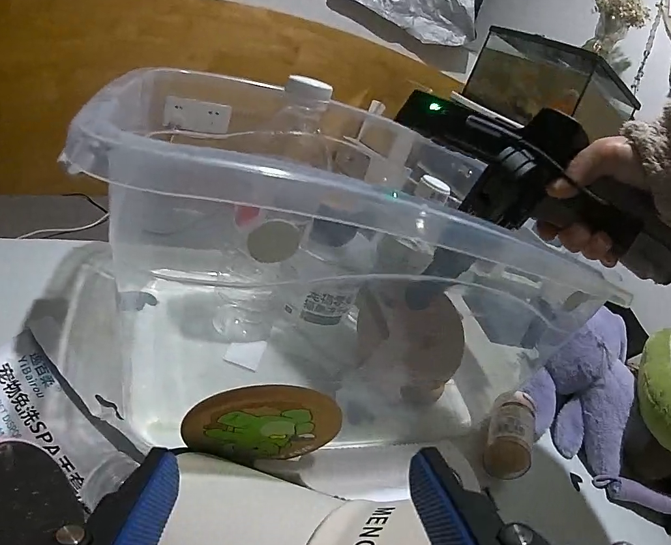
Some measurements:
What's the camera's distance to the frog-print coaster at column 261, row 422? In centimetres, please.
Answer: Around 20.7 centimetres
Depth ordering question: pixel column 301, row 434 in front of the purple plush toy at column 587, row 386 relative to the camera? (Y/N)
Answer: Y
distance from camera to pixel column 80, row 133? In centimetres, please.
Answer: Around 11.1 centimetres
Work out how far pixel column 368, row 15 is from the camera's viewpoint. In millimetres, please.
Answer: Around 880 millimetres
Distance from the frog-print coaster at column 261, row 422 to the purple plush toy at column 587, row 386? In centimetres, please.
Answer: Around 40.3 centimetres
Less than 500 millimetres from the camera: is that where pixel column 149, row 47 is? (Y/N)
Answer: N
